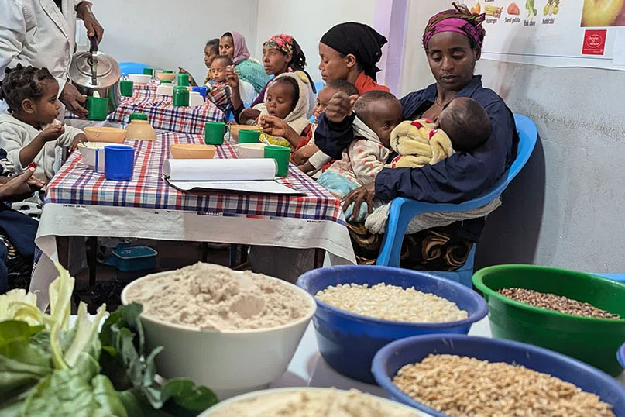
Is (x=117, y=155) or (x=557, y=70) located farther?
(x=557, y=70)

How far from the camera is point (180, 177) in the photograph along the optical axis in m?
1.89

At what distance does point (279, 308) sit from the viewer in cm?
87

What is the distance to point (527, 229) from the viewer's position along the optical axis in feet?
9.64

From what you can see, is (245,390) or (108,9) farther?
(108,9)

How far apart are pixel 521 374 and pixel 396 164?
1.87 m

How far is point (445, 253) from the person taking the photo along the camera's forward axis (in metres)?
2.62

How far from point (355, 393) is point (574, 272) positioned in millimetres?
640

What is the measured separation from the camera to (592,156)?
8.17ft

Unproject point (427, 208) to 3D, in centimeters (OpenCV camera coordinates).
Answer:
(41, 0, 247)

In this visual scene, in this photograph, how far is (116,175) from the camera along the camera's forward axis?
6.37ft

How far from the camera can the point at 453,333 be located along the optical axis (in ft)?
2.97

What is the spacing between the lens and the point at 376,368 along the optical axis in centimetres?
77

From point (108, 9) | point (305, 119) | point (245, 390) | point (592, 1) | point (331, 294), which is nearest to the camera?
point (245, 390)

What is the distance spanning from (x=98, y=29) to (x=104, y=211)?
2.39 m

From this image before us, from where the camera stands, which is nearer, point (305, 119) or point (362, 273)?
point (362, 273)

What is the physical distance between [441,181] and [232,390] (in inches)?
68.3

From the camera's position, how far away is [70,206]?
1783 millimetres

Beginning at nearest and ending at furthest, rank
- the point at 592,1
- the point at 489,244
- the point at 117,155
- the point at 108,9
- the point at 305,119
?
the point at 117,155 < the point at 592,1 < the point at 489,244 < the point at 305,119 < the point at 108,9

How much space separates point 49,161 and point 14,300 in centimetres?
242

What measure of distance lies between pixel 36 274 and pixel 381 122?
5.44ft

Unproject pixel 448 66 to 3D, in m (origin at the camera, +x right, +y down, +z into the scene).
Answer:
(0.56, -0.59, 2.78)

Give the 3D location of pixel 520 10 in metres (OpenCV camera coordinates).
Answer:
(0.88, -0.84, 2.87)
